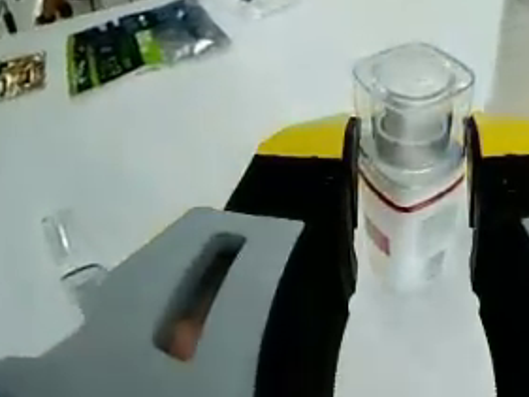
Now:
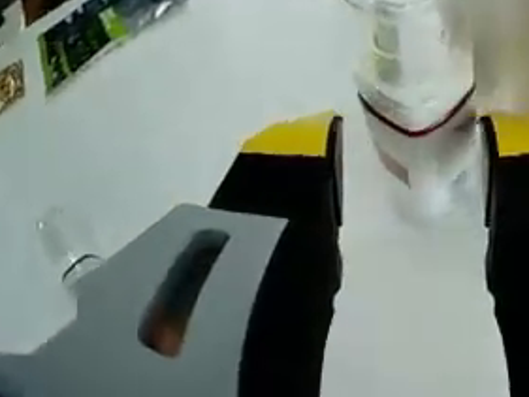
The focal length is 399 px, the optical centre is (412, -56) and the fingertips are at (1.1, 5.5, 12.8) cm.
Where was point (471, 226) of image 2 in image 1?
[450, 300]
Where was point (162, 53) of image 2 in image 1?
[193, 87]
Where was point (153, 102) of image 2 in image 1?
[180, 134]
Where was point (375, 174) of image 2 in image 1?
[362, 239]
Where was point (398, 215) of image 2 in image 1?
[381, 281]
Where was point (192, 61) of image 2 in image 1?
[226, 104]
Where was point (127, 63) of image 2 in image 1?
[156, 87]
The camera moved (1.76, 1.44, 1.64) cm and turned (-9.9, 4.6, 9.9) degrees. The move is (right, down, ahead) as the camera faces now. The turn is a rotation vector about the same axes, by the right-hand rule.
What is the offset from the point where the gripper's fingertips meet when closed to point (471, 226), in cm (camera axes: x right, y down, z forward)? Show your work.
Match in image 1: (450, 300)
Lens distortion: too large to triangulate
Depth ≈ 13.6 cm
Right of the camera ≈ 2.5 cm
Down from the camera ≈ 12.0 cm
From the fingertips = (right, down, depth) - fingertips = (2.5, 12.0, 13.6) - (1.1, 5.5, 12.8) = (1.4, 6.5, 0.8) cm
Between the fingers? no
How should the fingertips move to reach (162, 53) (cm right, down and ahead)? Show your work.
Match in image 1: (193, 87)
Lens distortion: too large to triangulate
Depth ≈ 24.3 cm
Right of the camera ≈ -18.3 cm
Down from the camera ≈ 8.1 cm
From the fingertips = (right, down, depth) - fingertips = (-18.3, 8.1, 24.3) - (1.1, 5.5, 12.8) = (-19.4, 2.6, 11.5) cm
Between the fingers? no
